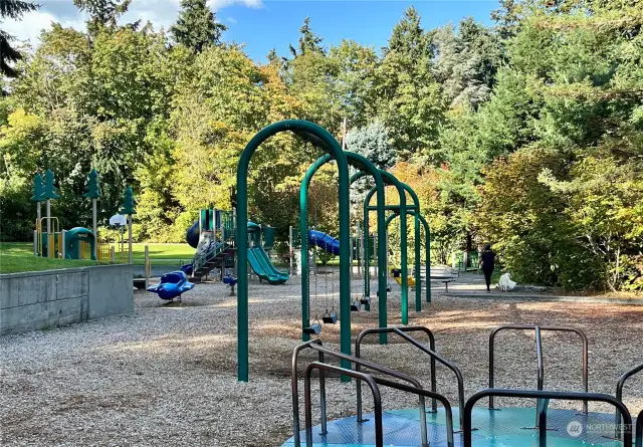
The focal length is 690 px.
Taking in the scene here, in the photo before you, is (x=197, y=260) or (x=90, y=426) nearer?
(x=90, y=426)

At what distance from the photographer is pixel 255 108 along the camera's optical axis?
37188mm

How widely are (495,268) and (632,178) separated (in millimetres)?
15903

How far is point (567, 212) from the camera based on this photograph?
18000 mm

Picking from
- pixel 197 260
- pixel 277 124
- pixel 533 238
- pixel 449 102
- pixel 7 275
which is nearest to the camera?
pixel 277 124

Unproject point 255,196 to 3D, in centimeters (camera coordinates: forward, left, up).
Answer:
(3688, 351, 145)

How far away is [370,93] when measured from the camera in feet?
161

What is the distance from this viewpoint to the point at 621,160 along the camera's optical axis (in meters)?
17.0

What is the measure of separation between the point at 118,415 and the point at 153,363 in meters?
2.62

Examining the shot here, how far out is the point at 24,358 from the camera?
352 inches

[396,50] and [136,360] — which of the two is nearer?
[136,360]

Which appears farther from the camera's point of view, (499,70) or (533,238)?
(499,70)

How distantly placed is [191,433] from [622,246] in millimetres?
14910

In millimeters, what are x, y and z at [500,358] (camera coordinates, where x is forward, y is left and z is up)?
(9164, -2377, -1784)

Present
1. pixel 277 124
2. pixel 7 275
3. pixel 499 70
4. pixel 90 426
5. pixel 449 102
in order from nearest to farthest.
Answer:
pixel 90 426, pixel 277 124, pixel 7 275, pixel 499 70, pixel 449 102

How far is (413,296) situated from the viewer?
17969 mm

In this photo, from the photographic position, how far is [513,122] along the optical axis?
28.1 meters

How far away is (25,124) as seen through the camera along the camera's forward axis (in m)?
42.3

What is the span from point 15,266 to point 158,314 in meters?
3.06

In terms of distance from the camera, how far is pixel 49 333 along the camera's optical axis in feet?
37.0

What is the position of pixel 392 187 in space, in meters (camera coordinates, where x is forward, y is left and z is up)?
(33.03, -3.38, 1.73)

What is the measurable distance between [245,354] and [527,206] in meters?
14.6

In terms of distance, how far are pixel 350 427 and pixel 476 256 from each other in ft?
95.5
